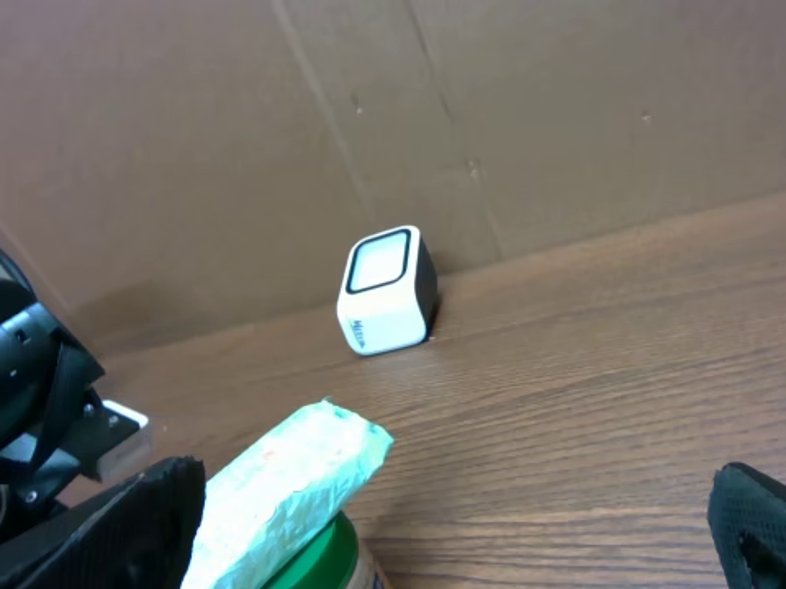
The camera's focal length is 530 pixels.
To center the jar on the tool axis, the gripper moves 2.2 inches left and 5.3 inches down.
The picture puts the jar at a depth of 9.1 inches.
